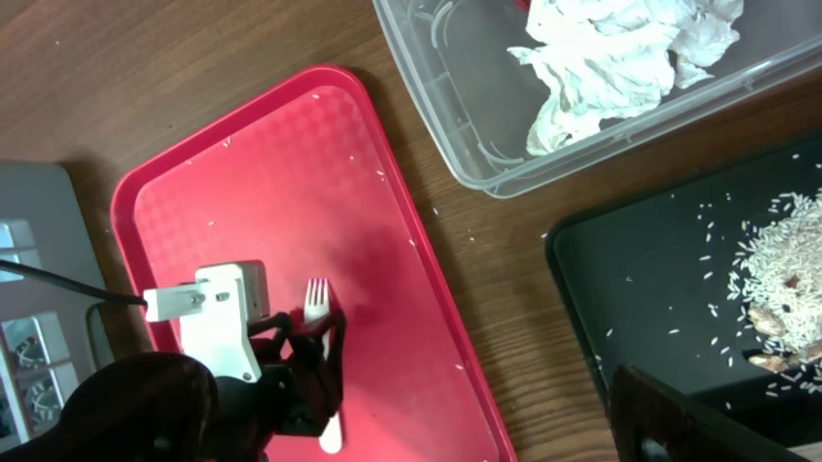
Measured left/right from the fingertips, the black tray at x=626, y=248 sits 0.167 metres to the right.
Right now, the red tray at x=278, y=190 is 0.327 metres from the gripper tips.
The z-distance from the camera to the black tray at x=626, y=248 is 0.319 metres.
The along-axis distance from the fingertips to the white fork works out to 0.226 metres.
With respect to the gripper tips, the lateral displacement of the white fork is 0.078 metres to the left.
